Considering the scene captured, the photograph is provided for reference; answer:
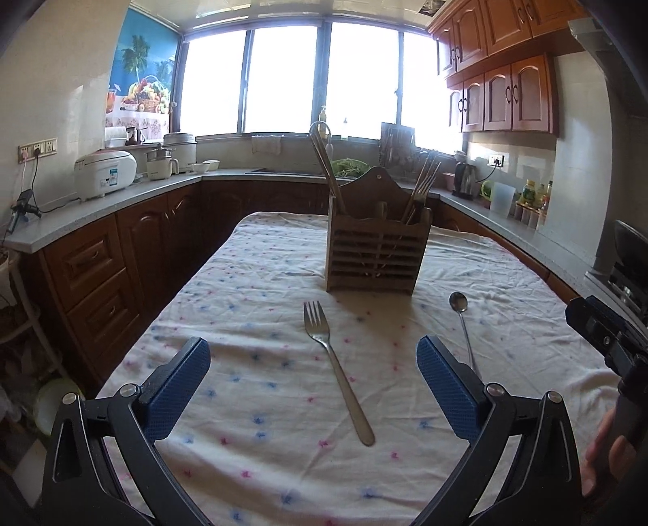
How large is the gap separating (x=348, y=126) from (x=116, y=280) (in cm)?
188.9

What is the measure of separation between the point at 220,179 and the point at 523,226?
1595 millimetres

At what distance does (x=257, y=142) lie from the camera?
1.720 m

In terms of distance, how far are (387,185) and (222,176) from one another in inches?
48.15

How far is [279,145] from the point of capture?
67.48 inches

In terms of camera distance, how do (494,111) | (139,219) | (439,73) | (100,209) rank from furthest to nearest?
(439,73) > (494,111) > (139,219) > (100,209)

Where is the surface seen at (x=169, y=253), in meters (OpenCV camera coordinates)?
(-0.726, -0.060, 1.136)

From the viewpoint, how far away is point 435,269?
1.529ft

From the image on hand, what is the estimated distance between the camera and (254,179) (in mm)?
1319

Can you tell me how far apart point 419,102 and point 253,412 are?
229.7 centimetres

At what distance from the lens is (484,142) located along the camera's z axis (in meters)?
1.448

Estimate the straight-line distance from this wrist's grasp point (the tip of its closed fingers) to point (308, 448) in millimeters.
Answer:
109

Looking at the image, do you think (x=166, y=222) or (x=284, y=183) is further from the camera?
(x=284, y=183)

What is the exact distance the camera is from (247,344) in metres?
0.255

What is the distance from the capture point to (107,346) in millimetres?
681

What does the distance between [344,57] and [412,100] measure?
681 millimetres

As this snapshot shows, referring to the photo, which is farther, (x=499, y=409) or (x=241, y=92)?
(x=241, y=92)

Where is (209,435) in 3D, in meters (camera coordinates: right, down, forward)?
(-0.082, 0.135, 0.154)

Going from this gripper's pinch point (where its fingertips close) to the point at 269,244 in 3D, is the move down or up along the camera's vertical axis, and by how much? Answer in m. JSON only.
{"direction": "up", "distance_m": 0.078}

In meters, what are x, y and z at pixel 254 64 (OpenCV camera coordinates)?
(-0.493, -1.751, 1.607)

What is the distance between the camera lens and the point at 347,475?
0.440 feet

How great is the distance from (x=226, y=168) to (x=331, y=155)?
0.812 m

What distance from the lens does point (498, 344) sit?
0.855ft

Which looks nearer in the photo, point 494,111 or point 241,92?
point 494,111

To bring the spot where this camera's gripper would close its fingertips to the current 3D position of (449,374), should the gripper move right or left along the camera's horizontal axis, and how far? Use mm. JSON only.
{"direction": "right", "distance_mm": 51}

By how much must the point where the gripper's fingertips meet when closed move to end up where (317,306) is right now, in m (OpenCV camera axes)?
(0.008, 0.016, 0.181)

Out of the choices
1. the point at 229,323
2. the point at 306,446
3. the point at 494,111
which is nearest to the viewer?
the point at 306,446
